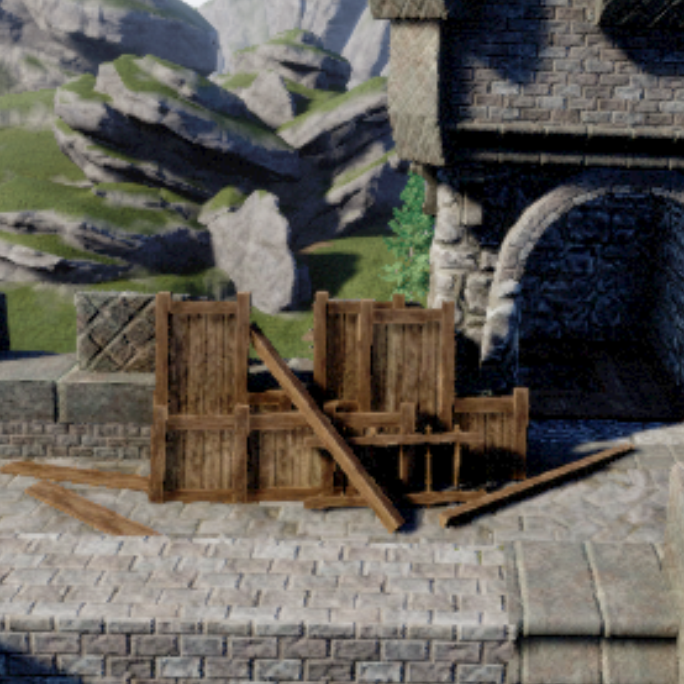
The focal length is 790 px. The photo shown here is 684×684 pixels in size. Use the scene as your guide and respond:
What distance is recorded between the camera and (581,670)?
21.2 ft

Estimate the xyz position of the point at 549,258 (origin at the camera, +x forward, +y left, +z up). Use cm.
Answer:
(1406, -380, 154)

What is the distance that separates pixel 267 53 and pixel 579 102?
68.8 metres

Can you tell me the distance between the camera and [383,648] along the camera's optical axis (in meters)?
6.65

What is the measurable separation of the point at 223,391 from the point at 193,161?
57.8 meters

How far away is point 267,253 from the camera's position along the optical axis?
6039cm

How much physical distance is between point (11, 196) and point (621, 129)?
5831 centimetres

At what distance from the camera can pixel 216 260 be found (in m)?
63.6

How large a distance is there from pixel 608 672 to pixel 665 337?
807 centimetres

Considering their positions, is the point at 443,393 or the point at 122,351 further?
the point at 122,351

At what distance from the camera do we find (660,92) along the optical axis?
8.64 m

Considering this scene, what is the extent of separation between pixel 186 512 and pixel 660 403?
7.01 m

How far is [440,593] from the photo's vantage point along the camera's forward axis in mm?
6801

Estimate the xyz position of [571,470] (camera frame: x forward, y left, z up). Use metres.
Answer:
(10.13, -2.92, -1.56)

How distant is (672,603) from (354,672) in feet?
8.31

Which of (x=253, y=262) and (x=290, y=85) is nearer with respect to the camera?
(x=253, y=262)

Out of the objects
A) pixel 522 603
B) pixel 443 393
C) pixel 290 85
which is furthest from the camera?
pixel 290 85

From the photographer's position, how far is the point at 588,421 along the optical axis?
11721 mm

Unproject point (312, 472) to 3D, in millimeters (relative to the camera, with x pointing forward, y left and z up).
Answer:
(10072, 276, -1450)

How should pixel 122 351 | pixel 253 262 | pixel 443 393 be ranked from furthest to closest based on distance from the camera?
pixel 253 262
pixel 122 351
pixel 443 393

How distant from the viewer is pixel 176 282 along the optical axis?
198 ft

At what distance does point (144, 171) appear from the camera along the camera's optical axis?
209 ft

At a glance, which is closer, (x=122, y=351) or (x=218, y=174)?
(x=122, y=351)
